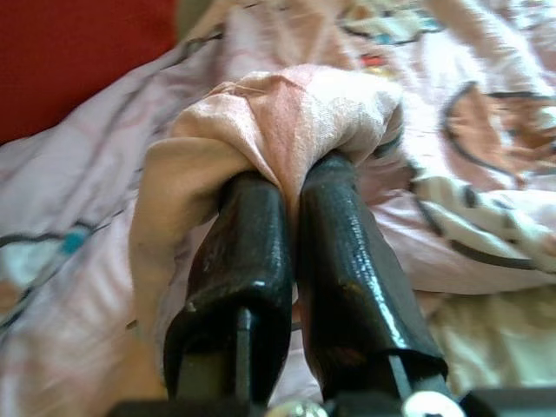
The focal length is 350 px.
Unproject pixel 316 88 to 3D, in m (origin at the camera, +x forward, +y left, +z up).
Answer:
(0.086, -0.010, 0.029)

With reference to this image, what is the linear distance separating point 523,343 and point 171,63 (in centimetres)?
61.2

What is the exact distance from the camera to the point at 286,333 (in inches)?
2.94

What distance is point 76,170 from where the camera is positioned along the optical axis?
1.326ft

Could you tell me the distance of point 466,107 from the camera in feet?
1.67

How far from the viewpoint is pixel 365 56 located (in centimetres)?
58.7

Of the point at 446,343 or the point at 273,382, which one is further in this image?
the point at 446,343

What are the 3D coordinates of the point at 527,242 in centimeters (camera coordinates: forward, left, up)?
(31.5, -23.2, -3.5)

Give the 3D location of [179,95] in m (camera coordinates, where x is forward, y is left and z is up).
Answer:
(0.530, 0.145, 0.165)

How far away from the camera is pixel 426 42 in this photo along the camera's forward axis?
620mm

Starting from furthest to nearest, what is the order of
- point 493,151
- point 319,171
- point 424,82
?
point 424,82 > point 493,151 > point 319,171

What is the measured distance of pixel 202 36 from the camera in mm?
629

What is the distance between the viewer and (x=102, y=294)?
0.34 m

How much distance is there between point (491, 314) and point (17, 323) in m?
0.46

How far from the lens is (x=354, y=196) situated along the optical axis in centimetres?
6.6

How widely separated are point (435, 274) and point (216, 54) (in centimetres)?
46.2

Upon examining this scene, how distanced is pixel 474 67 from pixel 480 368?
1.565 feet

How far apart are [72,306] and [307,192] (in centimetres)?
35.3

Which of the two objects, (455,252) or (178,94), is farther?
(178,94)

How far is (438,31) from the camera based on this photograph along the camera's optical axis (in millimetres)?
642

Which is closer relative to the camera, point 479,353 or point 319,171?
point 319,171

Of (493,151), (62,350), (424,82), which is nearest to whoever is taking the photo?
(62,350)

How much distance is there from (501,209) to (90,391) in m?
0.40
